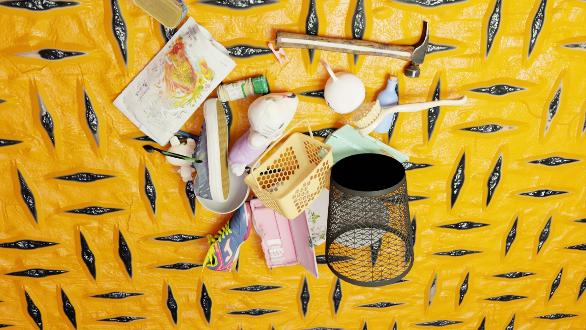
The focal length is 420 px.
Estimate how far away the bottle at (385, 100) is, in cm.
96.5
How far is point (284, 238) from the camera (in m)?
1.038
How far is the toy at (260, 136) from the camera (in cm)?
94.5
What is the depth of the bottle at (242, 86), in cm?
92.9
